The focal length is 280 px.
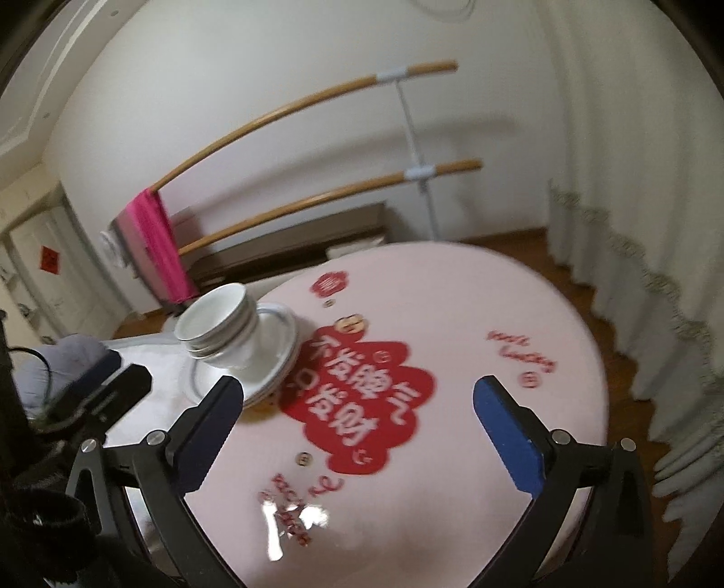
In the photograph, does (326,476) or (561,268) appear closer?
(326,476)

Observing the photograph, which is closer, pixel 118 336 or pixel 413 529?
pixel 413 529

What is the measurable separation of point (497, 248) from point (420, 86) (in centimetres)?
105.2

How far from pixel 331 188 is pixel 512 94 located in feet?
3.904

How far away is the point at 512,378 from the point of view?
0.256 metres

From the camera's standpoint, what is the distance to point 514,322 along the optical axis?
12.20 inches

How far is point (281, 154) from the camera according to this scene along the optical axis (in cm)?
141.6

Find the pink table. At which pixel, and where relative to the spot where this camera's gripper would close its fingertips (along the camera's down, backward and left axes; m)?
(498,289), offset (-0.048, -0.231, -0.199)

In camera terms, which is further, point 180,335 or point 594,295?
point 594,295

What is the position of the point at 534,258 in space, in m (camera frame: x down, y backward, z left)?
(-0.228, -1.369, -1.024)

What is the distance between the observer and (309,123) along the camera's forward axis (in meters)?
1.296

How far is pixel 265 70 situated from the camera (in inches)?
42.46

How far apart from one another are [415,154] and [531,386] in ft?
3.676

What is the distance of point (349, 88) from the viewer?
3.004 feet

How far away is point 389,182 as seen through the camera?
1.132 metres

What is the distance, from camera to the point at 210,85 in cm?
111.3

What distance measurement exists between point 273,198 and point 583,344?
169.6 centimetres

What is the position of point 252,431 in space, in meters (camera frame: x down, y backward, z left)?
(0.169, -0.306, 0.131)
